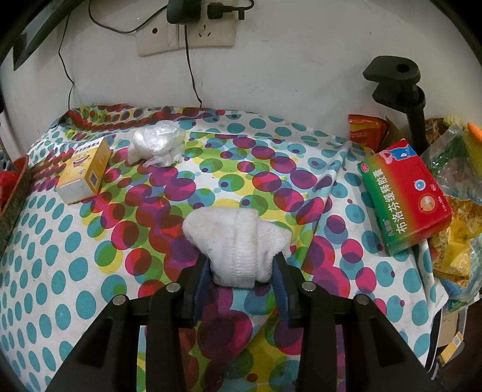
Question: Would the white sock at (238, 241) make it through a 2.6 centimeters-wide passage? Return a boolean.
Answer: false

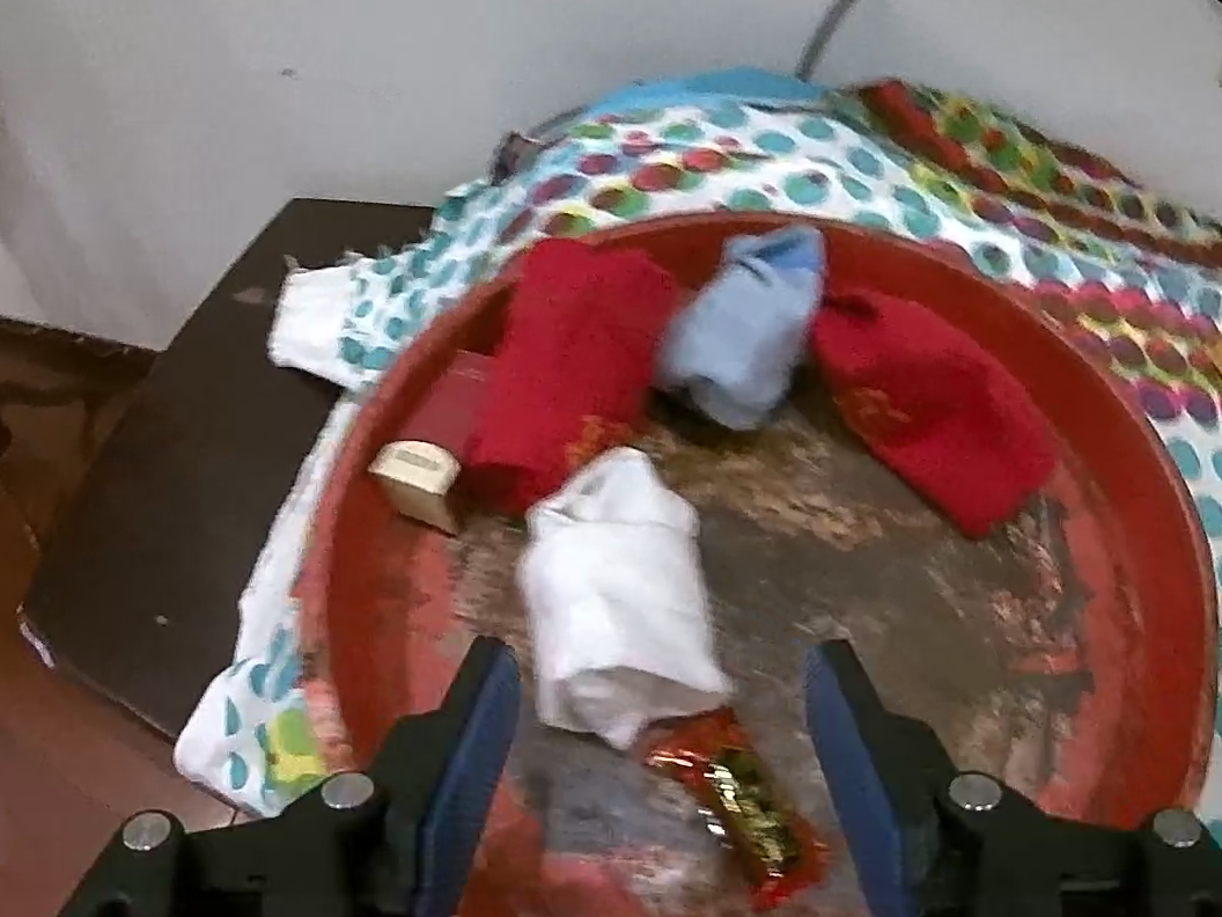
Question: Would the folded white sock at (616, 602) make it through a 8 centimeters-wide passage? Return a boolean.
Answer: true

